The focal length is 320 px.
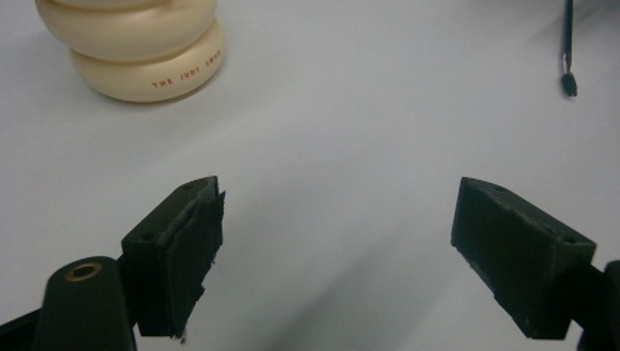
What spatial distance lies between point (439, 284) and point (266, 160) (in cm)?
12.0

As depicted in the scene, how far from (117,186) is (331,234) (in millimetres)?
127

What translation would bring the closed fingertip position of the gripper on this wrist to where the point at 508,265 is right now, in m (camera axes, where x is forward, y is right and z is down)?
(-0.040, 0.037, 0.014)

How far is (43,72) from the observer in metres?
0.233

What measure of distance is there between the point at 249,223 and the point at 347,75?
14.3cm

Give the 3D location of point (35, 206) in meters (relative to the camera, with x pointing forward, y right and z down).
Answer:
(0.174, -0.152, 0.017)

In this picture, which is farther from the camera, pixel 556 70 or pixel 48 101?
pixel 556 70

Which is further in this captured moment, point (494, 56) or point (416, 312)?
point (494, 56)

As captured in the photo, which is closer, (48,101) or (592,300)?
(592,300)

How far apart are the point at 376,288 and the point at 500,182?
0.361ft

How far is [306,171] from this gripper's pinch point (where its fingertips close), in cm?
8.5

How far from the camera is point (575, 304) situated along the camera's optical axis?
64 mm

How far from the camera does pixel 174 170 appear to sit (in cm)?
19.2

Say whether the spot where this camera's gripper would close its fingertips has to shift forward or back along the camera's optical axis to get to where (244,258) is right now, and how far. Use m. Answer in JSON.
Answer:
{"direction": "forward", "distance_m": 0.051}

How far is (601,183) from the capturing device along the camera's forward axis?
0.203 m

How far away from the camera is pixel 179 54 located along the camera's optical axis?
19.6cm

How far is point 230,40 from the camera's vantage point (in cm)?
26.7

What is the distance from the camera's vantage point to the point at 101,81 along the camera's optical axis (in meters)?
0.197

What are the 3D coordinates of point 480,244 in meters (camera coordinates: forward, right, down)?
(0.083, 0.045, 0.018)

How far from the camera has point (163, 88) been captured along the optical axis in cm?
20.2

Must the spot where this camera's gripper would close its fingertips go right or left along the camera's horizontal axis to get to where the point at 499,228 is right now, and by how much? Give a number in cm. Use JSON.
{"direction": "right", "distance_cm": 3.6}

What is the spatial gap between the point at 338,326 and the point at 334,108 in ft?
0.470

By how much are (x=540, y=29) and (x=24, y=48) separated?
17.69 inches

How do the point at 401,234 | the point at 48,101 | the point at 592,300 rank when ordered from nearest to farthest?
the point at 592,300
the point at 401,234
the point at 48,101

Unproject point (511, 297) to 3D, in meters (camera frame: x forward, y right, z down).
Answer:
(0.073, 0.046, 0.028)

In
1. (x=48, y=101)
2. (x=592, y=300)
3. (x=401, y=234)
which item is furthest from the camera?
(x=48, y=101)

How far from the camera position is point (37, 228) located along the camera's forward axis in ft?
0.550
